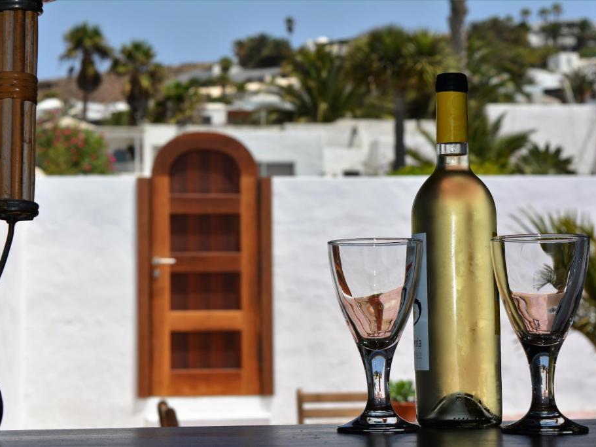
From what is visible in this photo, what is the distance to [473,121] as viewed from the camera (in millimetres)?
14910

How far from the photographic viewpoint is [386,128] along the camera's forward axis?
2002cm

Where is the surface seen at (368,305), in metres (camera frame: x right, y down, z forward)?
(0.06, 0.07, 0.72)

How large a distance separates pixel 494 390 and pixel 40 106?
26.0m

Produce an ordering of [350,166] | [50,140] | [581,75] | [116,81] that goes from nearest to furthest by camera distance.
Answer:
[50,140] < [350,166] < [581,75] < [116,81]

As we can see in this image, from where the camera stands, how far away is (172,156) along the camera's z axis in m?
5.37

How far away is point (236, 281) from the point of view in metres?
5.40

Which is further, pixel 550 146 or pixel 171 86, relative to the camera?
pixel 171 86

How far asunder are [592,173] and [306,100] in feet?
32.7

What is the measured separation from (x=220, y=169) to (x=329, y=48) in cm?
1850

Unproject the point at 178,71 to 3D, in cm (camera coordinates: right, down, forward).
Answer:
(-697, -889, 5000)

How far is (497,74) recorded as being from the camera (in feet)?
63.9

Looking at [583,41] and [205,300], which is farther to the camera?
[583,41]

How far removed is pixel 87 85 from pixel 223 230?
22375mm

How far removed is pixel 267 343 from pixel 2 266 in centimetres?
468

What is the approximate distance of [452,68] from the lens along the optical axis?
46.5 feet

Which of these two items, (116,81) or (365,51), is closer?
(365,51)

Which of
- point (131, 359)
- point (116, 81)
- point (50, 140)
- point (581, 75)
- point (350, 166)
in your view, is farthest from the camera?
point (116, 81)

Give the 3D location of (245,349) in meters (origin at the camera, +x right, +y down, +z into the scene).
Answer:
(-0.33, 0.79, 5.36)

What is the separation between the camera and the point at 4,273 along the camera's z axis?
4292 millimetres

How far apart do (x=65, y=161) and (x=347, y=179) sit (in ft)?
25.4

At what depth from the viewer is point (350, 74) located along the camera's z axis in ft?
48.8

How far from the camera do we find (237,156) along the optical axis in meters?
5.42
